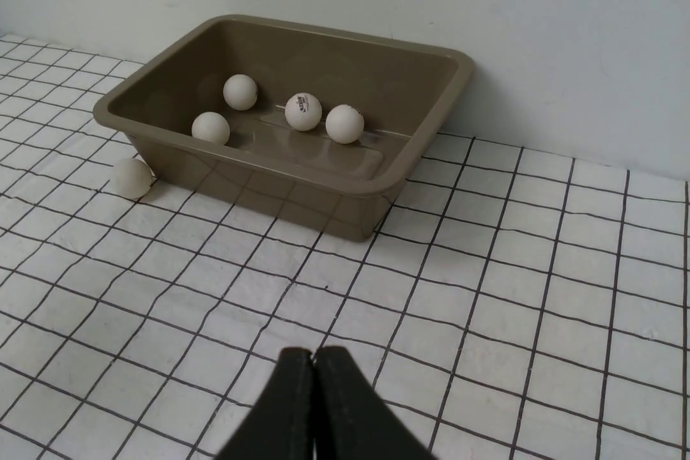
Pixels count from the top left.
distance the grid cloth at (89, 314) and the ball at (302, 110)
30.1 centimetres
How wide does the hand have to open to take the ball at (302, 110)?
4.1 centimetres
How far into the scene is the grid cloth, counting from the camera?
49.4 centimetres
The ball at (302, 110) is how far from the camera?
62.2 centimetres
